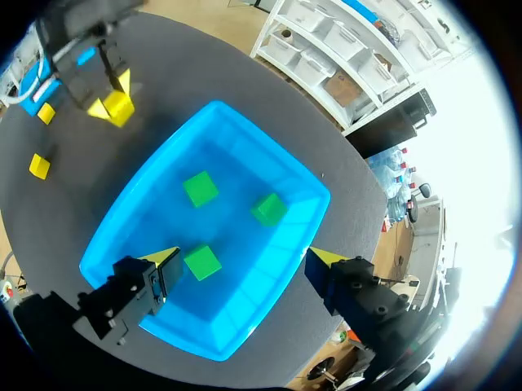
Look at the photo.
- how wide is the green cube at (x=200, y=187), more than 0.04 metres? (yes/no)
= No
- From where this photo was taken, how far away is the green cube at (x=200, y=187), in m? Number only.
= 0.173
